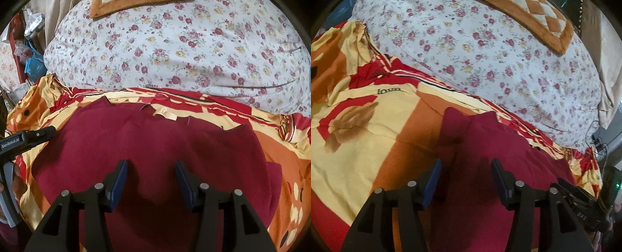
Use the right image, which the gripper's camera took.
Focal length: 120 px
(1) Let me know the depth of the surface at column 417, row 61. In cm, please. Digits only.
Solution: 27.1
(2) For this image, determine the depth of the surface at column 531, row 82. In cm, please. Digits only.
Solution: 32.7
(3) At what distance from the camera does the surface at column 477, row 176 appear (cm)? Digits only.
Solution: 13.0
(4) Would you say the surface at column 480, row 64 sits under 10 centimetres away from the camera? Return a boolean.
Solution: False
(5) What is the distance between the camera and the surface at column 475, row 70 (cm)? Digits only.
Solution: 29.8
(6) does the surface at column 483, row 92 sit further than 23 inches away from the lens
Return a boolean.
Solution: False
